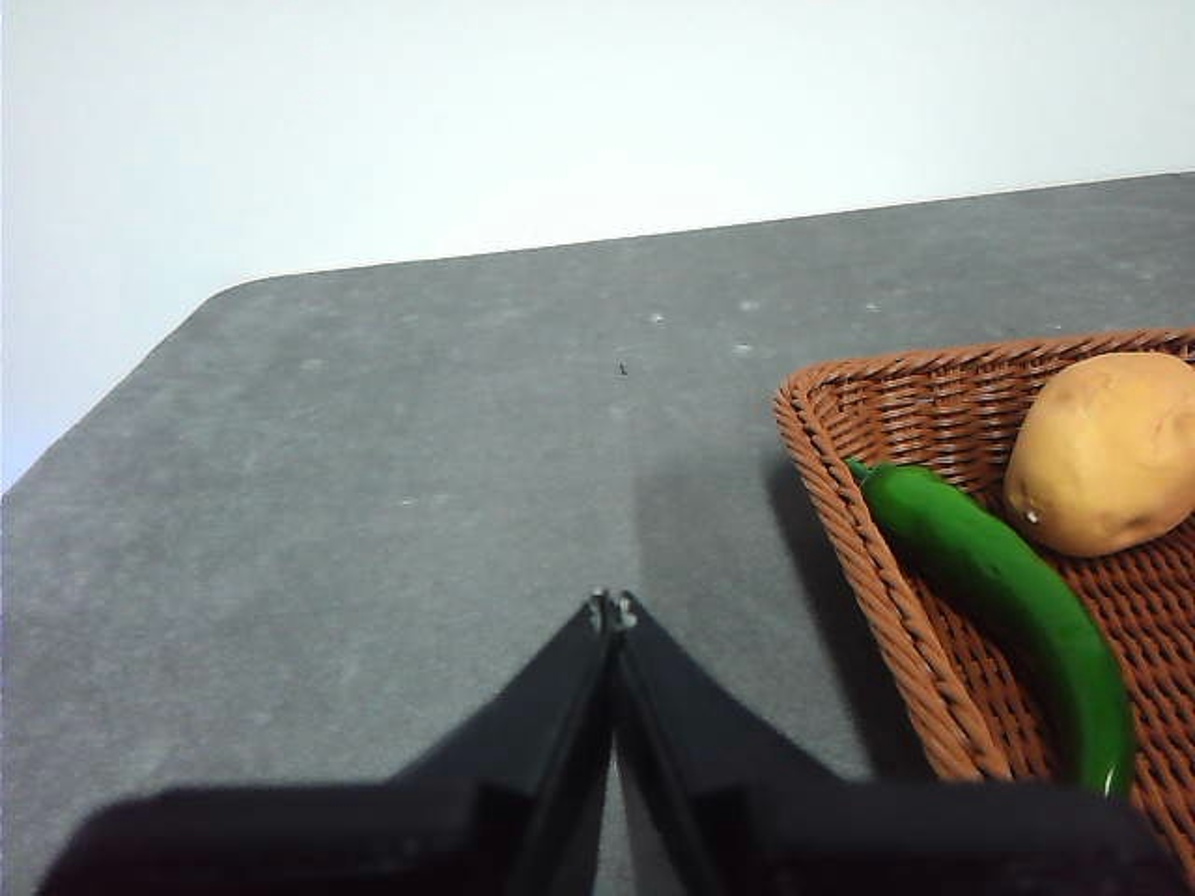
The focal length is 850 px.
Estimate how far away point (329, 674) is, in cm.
31.5
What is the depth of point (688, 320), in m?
0.579
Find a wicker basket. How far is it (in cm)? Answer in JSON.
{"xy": [841, 469], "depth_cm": 29.2}
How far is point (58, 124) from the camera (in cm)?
68.2
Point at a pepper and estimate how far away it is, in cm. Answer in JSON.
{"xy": [1009, 588], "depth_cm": 26.3}
